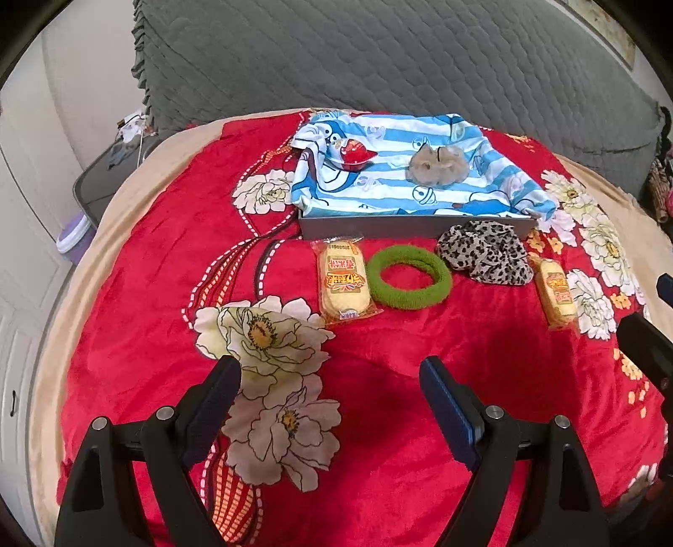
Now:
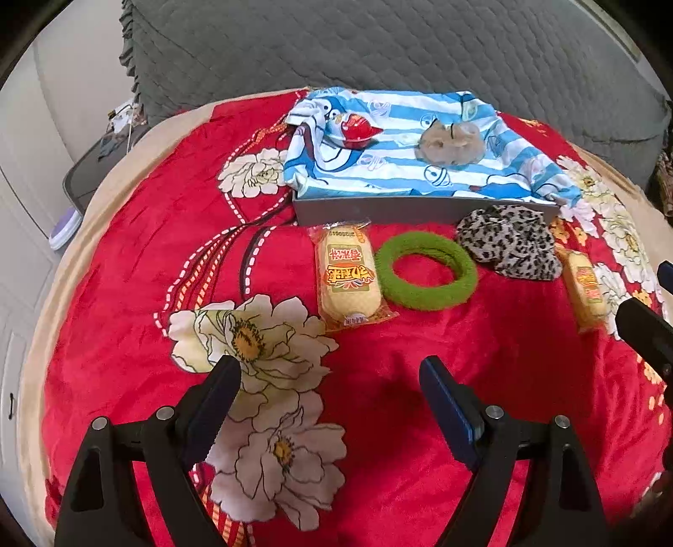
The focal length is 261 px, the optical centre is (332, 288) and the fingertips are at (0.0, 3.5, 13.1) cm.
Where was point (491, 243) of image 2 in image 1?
[464, 254]
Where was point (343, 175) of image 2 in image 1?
[342, 195]
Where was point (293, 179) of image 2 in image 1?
[299, 201]
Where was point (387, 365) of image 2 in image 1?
[375, 350]
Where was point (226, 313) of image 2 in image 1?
[245, 309]
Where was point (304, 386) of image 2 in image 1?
[307, 370]
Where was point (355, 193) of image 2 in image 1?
[351, 213]
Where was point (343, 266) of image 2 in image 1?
[340, 273]
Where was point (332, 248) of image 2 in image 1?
[331, 258]
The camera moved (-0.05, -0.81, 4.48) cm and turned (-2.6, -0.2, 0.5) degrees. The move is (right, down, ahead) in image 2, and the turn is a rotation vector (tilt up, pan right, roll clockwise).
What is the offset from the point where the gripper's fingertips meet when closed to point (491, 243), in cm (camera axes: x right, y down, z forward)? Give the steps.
In image 1: (464, 254)
Lens distortion: too large to triangulate
Depth by eye: about 18.0 cm
Right of the camera: about 12.8 cm
Down from the camera: about -3.6 cm
From the fingertips = (right, down, depth) - fingertips = (12.8, -3.6, 18.0) - (0.0, 3.5, 13.1) = (12.8, -7.1, 4.9) cm
Would the fingertips close on that exact spot? no
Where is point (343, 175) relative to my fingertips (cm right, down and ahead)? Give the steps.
In image 1: (342, 195)
Lens distortion: small
With the camera's turn undone = (342, 195) rotated by (2.6, 0.2, -0.5) degrees = (342, 181)
Shift in y = 181 - 175 = 6 px, too small to triangulate
Depth by eye: about 27.2 cm
Right of the camera: about 1.2 cm
Down from the camera: about -12.6 cm
From the fingertips = (right, down, depth) - fingertips = (1.2, -12.6, 27.2) - (0.0, 3.5, 13.1) = (1.2, -16.1, 14.1) cm
Would the fingertips close on that exact spot? no
